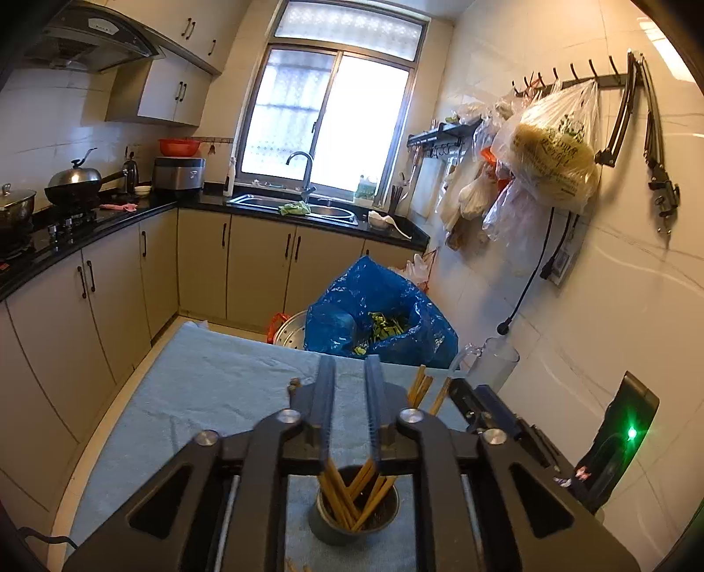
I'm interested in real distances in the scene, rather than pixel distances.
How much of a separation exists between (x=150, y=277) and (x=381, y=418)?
59.16 inches

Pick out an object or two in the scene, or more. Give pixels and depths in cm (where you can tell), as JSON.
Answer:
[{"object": "stove counter", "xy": [66, 229]}, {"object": "dark metal holder cup", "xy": [352, 515], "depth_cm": 20.0}, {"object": "blue-cloth table", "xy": [198, 387], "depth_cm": 38.1}, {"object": "blue rubbish bag", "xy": [379, 313], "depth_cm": 86.2}]

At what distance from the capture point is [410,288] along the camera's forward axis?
33.25 inches

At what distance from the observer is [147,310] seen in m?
1.154

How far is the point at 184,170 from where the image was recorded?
3.807 ft

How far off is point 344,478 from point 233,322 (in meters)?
1.558

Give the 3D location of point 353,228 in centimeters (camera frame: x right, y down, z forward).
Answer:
(1.6, -34.0, 139.9)

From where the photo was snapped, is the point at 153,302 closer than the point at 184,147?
Yes

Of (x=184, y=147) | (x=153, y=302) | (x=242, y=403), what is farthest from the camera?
(x=184, y=147)

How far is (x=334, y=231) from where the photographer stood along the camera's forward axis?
1387mm

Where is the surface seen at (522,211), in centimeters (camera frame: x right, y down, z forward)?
(45.6, -21.6, 59.1)

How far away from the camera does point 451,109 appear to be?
1.297 meters

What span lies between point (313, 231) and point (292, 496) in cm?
125.9

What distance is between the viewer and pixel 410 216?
1.778m

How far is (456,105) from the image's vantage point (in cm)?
123.6

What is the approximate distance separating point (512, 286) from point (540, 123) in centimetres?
47.6

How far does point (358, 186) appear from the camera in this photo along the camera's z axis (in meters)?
1.821

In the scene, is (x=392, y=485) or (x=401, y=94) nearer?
(x=392, y=485)
